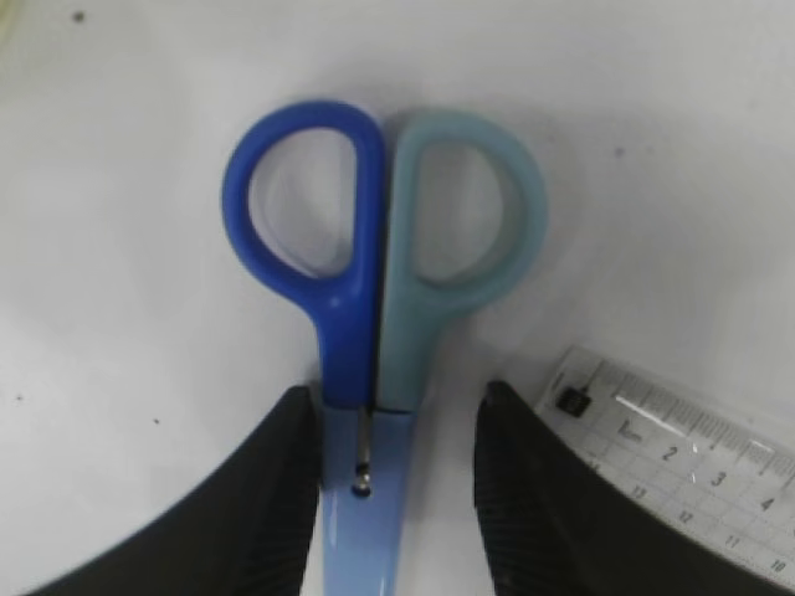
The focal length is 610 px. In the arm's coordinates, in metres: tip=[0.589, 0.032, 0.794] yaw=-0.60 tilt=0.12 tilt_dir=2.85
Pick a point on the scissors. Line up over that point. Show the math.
Scissors: pixel (379, 317)
Going straight down, the gripper lands at: (394, 402)
Error right in the image ≈ -0.002 m
Error up in the image ≈ 0.021 m
Image right, in the arm's axes = (cos(yaw), sin(yaw)) = (cos(-0.60), sin(-0.60)) = (0.825, -0.565)
Image up, in the arm's axes = (-sin(yaw), cos(yaw)) = (0.565, 0.825)
Move = error right * image right + error up * image up = -0.002 * (0.825, -0.565) + 0.021 * (0.565, 0.825) = (0.010, 0.018) m
New position = tip + move = (0.589, 0.032) + (0.010, 0.018) = (0.599, 0.050) m
Distance to move = sqrt(0.010^2 + 0.018^2) = 0.021 m
Lined up before moving (within 0.02 m)? 0.021 >= 0.02, so no
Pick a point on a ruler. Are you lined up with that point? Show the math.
Ruler: pixel (713, 478)
Going straight down, the gripper lands at: (394, 402)
Error right in the image ≈ 0.062 m
Error up in the image ≈ -0.010 m
Image right, in the arm's axes = (cos(yaw), sin(yaw)) = (cos(-0.60), sin(-0.60)) = (0.825, -0.565)
Image up, in the arm's axes = (-sin(yaw), cos(yaw)) = (0.565, 0.825)
Move = error right * image right + error up * image up = 0.062 * (0.825, -0.565) + (-0.010) * (0.565, 0.825) = (0.045, -0.043) m
New position = tip + move = (0.589, 0.032) + (0.045, -0.043) = (0.634, -0.011) m
Distance to move = sqrt(0.045^2 + (-0.043)^2) = 0.062 m
Lined up (within 0.02 m)? 0.062 >= 0.02, so no
